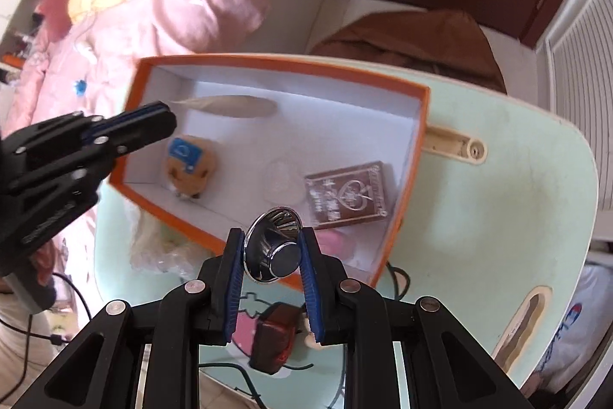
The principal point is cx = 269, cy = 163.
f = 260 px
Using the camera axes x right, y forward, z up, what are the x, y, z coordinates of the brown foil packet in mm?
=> (51, 173, -18)
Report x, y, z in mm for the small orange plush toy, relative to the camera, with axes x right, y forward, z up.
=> (-72, 221, 2)
